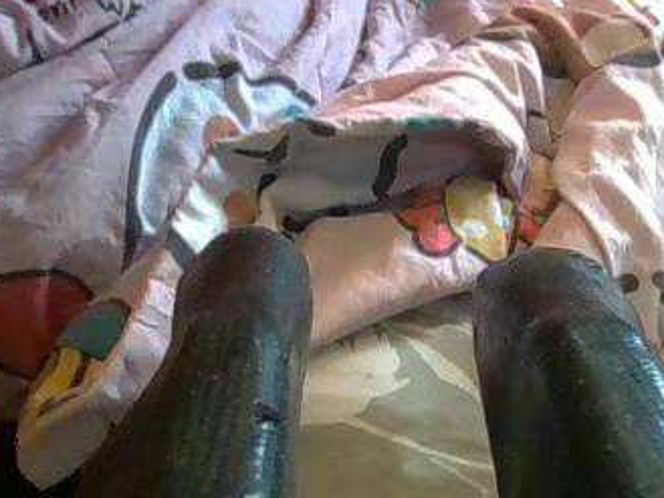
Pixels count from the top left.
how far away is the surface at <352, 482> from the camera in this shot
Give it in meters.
0.379

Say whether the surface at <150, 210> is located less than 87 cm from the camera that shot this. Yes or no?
Yes

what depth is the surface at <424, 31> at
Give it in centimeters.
68.9

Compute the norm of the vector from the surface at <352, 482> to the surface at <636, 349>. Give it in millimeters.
323

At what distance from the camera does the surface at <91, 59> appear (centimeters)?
44.6

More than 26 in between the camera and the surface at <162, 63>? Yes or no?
No

